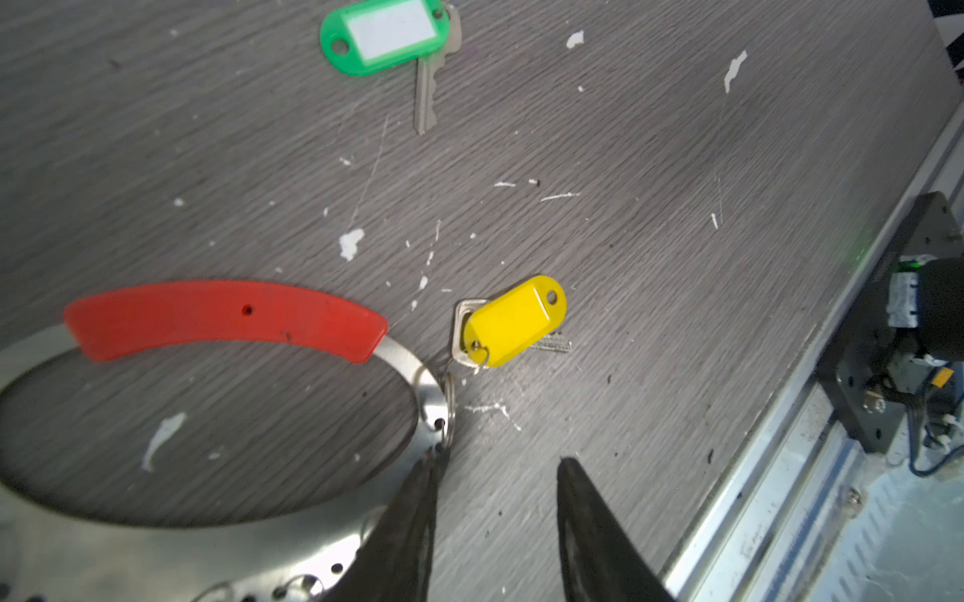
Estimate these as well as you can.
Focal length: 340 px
Moving the center of a region of interest from the curved red plastic strip over to the grey metal key at (430, 63), is the horizontal move to the right or left? Answer: right
Sweeping the oblong plastic green tag at (376, 34) farther from the curved red plastic strip: fingers go on which side of the oblong plastic green tag at (376, 34), right or left, in the camera view? Answer: left
Rejecting the object shown higher in the frame, which of the curved red plastic strip or the oblong plastic green tag at (376, 34) would be chosen? Answer: the curved red plastic strip
